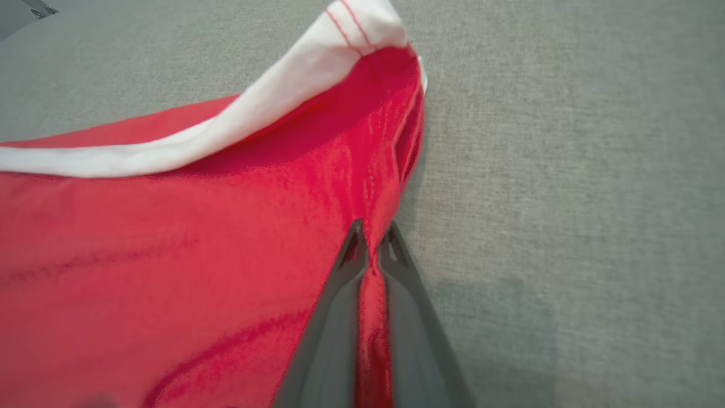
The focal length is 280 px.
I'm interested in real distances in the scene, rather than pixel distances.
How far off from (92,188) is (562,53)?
0.803 feet

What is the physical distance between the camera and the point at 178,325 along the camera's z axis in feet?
0.364

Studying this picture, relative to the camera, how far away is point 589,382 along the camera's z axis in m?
0.083

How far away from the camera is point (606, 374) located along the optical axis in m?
0.082

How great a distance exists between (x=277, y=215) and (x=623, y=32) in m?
0.173

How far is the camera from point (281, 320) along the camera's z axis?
10.1cm

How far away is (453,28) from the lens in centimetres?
13.9

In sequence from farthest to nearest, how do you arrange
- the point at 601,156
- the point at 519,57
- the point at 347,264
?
the point at 519,57 > the point at 601,156 > the point at 347,264

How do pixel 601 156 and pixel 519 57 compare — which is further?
pixel 519 57

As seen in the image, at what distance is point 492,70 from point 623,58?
0.054 metres

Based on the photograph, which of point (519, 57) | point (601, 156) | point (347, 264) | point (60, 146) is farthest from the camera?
point (60, 146)

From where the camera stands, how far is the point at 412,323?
6.4 cm

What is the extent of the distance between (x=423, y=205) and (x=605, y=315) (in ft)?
0.225

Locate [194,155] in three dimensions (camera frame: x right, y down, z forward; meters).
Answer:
(-0.078, -0.023, 0.129)

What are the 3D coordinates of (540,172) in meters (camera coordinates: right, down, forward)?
(0.068, -0.012, 0.105)

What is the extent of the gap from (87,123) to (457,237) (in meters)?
0.243

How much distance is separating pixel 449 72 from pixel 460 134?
0.112 ft

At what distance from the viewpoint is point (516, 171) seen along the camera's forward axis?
10.7cm

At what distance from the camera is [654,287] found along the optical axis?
8.6 centimetres

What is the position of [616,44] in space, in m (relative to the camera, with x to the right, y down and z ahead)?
(0.112, -0.070, 0.117)

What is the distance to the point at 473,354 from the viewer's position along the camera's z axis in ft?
0.301

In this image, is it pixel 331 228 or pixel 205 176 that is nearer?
pixel 331 228

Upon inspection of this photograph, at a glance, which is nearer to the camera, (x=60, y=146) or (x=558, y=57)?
(x=558, y=57)
